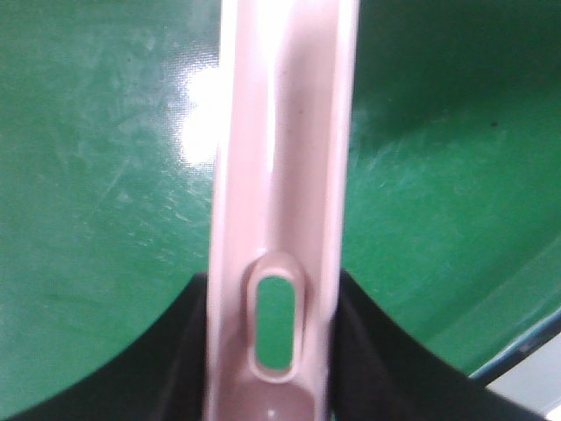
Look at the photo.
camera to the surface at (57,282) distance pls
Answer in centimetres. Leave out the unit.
27.1
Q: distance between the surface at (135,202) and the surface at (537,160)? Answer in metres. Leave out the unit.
0.194
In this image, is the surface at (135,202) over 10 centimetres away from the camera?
Yes.
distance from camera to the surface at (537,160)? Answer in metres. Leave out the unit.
0.188
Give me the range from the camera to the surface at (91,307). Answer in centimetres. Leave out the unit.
27.5
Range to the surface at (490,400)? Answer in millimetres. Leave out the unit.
61
